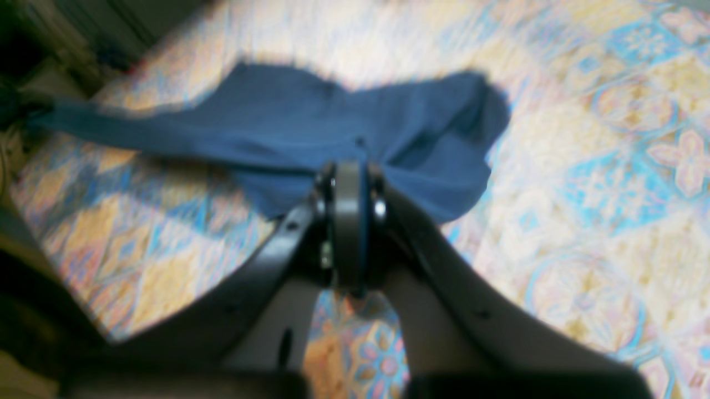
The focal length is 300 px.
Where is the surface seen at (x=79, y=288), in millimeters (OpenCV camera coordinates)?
(-411, 133, 447)

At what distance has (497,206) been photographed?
334mm

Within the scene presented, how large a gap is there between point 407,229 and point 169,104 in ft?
2.43

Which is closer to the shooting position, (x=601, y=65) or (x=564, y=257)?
(x=564, y=257)

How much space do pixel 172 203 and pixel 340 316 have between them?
0.35 m

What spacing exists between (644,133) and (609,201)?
0.10 metres

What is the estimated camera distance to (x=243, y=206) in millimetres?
441

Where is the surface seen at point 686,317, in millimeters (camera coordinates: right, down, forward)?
(269, 95, 241)

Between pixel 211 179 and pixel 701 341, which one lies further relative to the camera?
pixel 211 179

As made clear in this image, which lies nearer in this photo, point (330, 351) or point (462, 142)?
point (330, 351)

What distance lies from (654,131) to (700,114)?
0.170ft

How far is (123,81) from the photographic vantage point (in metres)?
0.80

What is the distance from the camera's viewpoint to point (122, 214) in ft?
1.66

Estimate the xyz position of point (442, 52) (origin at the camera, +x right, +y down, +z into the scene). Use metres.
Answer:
(0.143, -0.240, 0.494)

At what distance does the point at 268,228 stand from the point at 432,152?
0.23 m

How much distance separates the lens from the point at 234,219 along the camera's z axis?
1.421ft

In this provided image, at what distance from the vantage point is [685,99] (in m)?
0.34

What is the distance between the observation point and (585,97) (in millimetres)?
374

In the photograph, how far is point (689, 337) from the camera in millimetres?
234

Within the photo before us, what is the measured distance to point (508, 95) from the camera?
16.16 inches

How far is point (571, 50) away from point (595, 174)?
0.21 metres

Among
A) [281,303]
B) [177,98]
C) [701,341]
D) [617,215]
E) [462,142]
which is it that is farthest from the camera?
[177,98]

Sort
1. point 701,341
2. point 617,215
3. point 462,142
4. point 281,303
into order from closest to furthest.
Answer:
1. point 281,303
2. point 701,341
3. point 617,215
4. point 462,142
